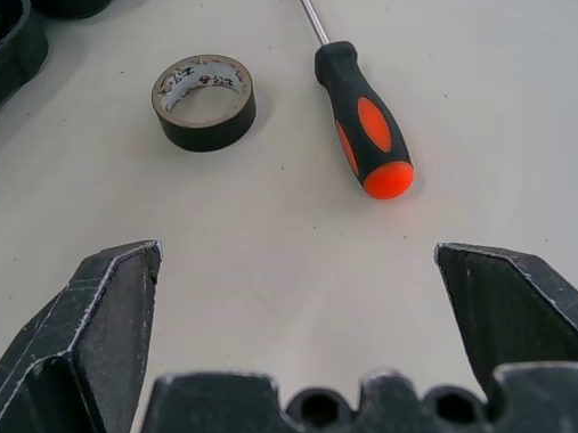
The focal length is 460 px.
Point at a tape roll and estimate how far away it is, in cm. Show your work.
Pixel: (201, 71)
Opposite edges: (159, 122), (252, 82)
Apparent size = sqrt((252 - 159)^2 + (122 - 82)^2) = 101 px
Real size ≈ 5.0 cm
Depth = focal length * real size / apparent size = 460 * 5.0 / 101 = 22.8 cm
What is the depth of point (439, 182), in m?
0.21
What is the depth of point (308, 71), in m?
0.25
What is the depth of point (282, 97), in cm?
24.5
